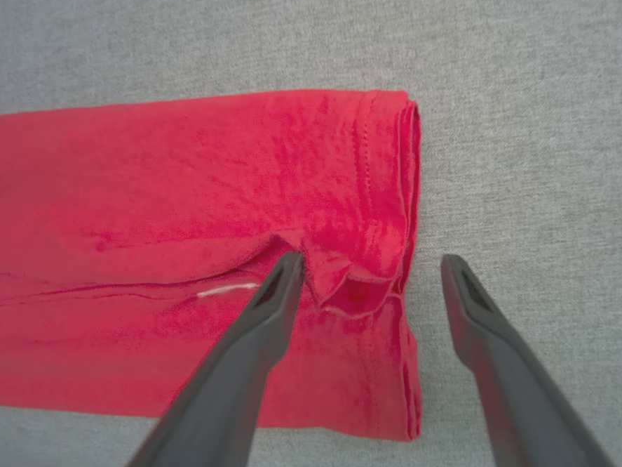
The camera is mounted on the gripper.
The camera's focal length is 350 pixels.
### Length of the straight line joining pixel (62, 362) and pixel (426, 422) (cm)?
Approximately 17.6 cm.

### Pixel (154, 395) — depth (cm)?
Around 16.6 cm.

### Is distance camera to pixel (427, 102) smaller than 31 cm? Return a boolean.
true

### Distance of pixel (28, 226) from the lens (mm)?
179 mm from the camera.

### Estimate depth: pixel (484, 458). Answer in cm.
Its depth is about 13.2 cm.

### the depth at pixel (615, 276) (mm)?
Estimated at 114 mm.

